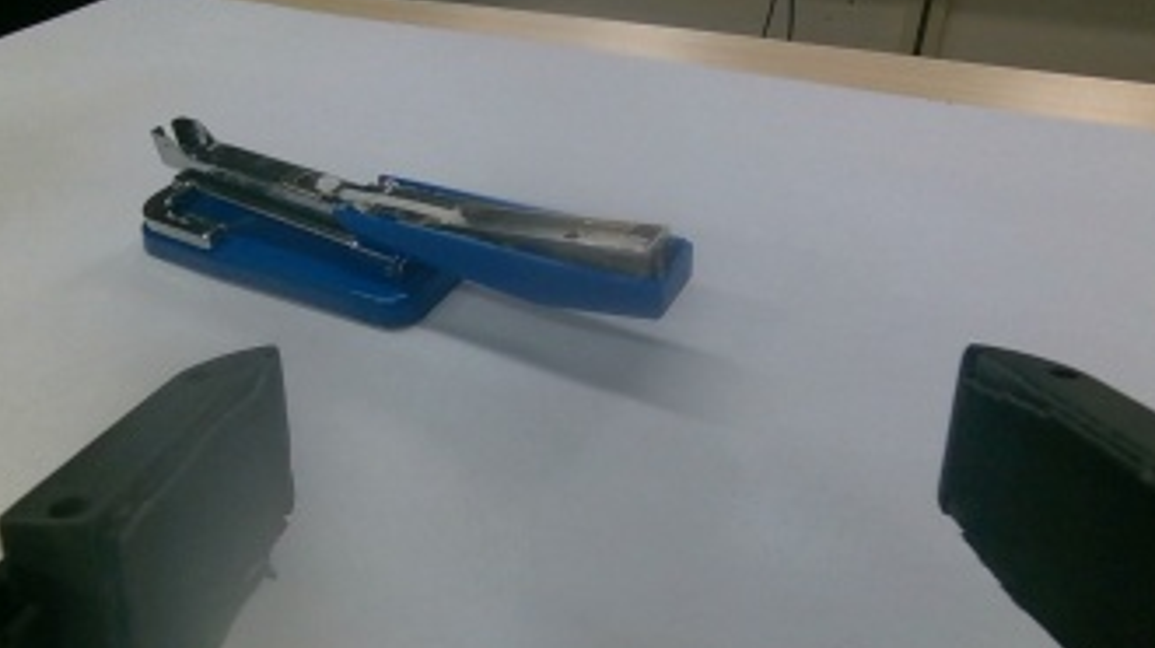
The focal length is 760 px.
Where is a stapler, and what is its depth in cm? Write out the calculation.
Position in the image: (362, 250)
Endpoints: (394, 325), (425, 185)
Span in the image = √((425 - 394)² + (325 - 185)²) = 143 px
True span ≈ 4.6 cm
Distance = focal length × true span / span in the image = 760 × 4.6 / 143 = 24.4 cm
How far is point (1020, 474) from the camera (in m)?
0.082
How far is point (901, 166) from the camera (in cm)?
29.1
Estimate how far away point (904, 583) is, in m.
0.162
